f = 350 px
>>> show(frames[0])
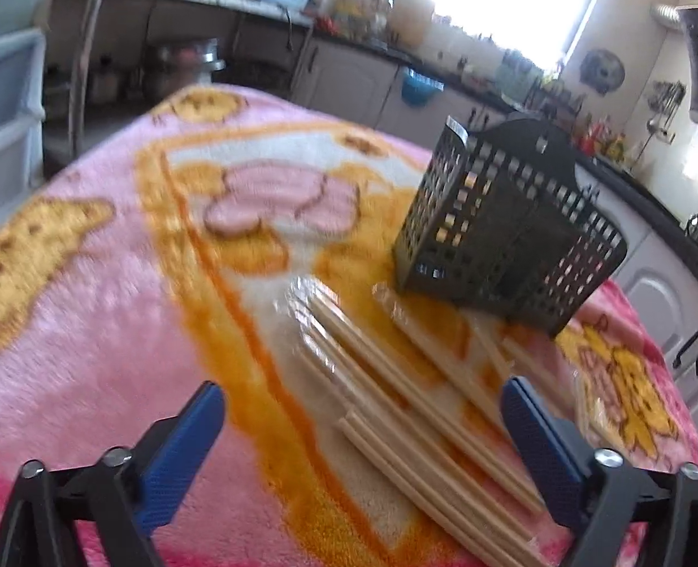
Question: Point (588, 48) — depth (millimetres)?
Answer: about 1344 mm

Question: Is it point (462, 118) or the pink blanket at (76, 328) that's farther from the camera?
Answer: point (462, 118)

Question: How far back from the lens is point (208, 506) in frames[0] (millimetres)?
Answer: about 110 mm

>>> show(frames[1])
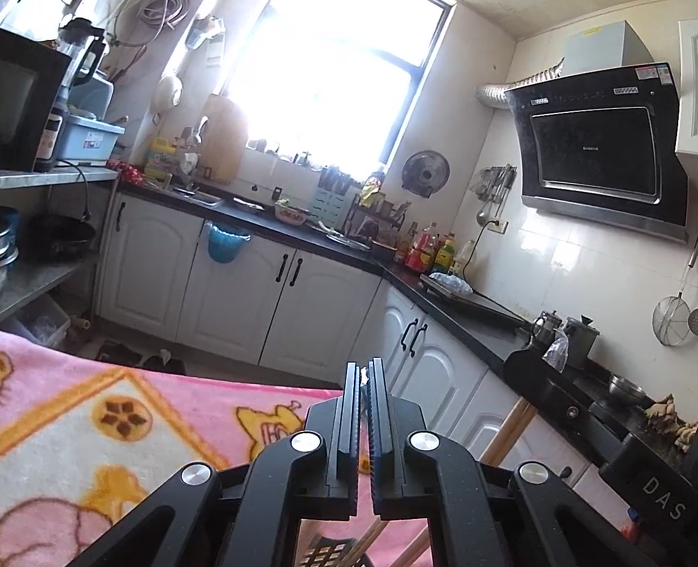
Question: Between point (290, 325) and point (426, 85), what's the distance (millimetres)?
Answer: about 1679 mm

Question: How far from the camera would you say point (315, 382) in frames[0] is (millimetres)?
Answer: about 176 mm

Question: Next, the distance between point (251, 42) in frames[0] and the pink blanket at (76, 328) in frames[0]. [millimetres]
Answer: about 1695 mm

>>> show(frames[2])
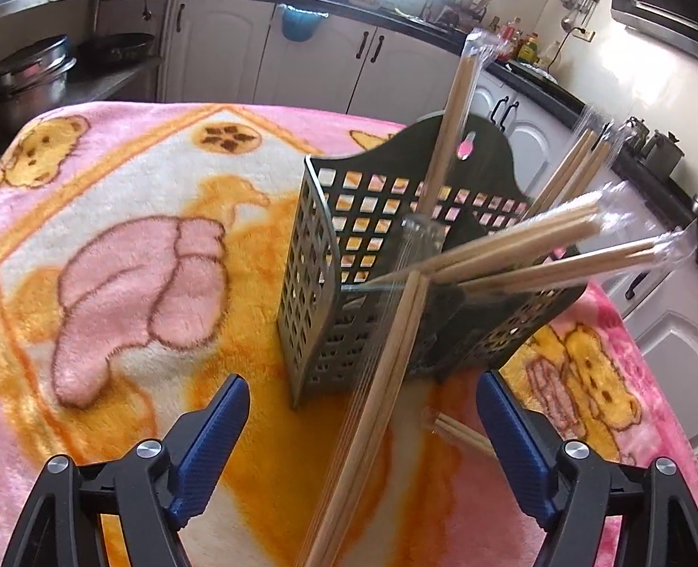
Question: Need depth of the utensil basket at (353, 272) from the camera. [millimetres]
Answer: about 227 mm

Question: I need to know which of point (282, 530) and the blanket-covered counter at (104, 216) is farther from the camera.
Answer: the blanket-covered counter at (104, 216)

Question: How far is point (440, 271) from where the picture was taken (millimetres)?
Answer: about 140 mm

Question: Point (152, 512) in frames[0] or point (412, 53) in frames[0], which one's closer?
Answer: point (152, 512) in frames[0]

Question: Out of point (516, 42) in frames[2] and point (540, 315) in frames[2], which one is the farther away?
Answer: point (516, 42) in frames[2]

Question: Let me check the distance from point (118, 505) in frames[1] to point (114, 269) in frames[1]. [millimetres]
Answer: about 1318 mm

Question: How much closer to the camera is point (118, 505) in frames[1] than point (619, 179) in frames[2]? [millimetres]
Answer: 319 mm

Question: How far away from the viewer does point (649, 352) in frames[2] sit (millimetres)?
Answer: about 472 mm

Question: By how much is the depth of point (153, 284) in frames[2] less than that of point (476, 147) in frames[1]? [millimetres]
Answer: 1854 mm

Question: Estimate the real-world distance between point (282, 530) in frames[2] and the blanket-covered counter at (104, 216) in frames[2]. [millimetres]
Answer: about 280 mm

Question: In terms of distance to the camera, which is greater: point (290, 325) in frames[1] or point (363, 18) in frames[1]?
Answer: point (363, 18) in frames[1]

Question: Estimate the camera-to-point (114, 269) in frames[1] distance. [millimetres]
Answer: about 1273 mm

